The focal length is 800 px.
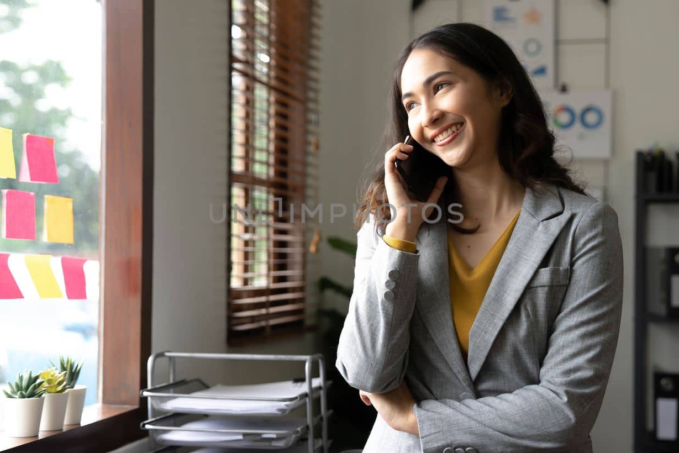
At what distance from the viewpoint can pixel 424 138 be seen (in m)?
1.21

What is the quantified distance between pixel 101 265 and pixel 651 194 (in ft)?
7.85

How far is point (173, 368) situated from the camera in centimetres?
195

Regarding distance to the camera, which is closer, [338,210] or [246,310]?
[246,310]

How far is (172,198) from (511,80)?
1.11 m

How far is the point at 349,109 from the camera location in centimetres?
387

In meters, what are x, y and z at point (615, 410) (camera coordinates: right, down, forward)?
(1.24, 0.82, 3.63)

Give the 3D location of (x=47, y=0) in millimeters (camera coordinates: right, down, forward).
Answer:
(-646, -500, 1759)

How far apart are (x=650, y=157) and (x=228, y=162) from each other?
1947 millimetres

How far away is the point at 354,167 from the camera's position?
386 centimetres

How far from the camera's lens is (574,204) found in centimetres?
118

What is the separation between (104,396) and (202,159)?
705mm

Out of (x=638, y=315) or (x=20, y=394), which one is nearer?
(x=20, y=394)

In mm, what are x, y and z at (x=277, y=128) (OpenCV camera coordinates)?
(-239, -378, 3083)

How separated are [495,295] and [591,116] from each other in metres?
2.74

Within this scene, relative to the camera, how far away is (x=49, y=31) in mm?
1763

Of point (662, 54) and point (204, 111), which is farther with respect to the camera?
point (662, 54)

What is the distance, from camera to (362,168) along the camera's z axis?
3.81 meters

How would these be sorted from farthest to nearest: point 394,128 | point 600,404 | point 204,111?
point 204,111 > point 394,128 > point 600,404

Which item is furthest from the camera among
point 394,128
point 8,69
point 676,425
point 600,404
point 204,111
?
point 676,425

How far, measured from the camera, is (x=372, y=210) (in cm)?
133

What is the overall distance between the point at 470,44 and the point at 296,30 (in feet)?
6.93

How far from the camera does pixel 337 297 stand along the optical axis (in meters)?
3.59
